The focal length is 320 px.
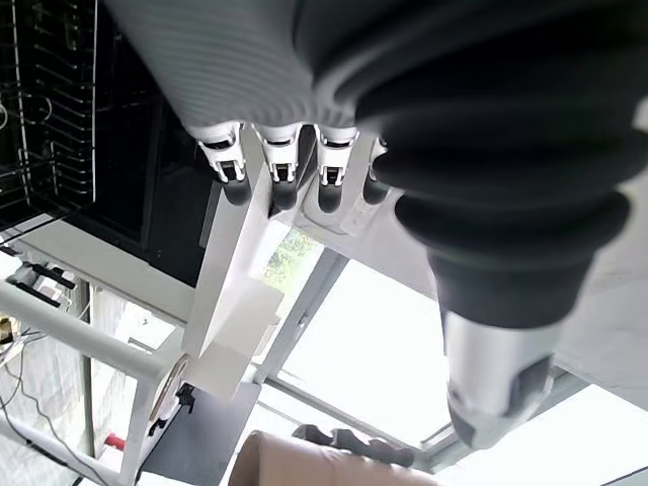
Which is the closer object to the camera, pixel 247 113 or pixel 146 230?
pixel 247 113

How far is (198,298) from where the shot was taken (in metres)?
0.509

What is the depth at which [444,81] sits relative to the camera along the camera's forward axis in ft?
0.170

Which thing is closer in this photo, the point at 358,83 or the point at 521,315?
the point at 358,83

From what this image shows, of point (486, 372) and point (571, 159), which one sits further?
point (486, 372)

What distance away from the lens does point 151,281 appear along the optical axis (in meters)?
0.568

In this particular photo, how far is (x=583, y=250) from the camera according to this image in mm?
59

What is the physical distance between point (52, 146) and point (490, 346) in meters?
0.580

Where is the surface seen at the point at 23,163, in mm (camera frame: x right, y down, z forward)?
(-416, -134, 424)

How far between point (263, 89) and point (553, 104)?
0.060m

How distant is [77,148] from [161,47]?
50.5 centimetres

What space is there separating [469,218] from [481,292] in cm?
2.7

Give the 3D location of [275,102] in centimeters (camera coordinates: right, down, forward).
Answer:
(-1.4, -4.1, 8.1)

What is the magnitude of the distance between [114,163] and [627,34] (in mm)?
549

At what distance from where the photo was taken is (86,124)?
1.380 ft

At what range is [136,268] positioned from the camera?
1.828ft

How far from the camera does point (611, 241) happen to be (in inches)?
2.37

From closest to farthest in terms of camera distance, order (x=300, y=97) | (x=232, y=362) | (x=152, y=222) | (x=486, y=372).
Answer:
(x=300, y=97) < (x=486, y=372) < (x=152, y=222) < (x=232, y=362)

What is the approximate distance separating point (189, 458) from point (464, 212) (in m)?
1.074

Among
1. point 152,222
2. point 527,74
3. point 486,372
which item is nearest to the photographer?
point 527,74

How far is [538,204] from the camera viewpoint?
2.14 inches

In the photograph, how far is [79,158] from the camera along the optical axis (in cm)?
44.9

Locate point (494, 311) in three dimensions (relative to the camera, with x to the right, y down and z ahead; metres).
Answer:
(0.047, 0.014, 0.091)
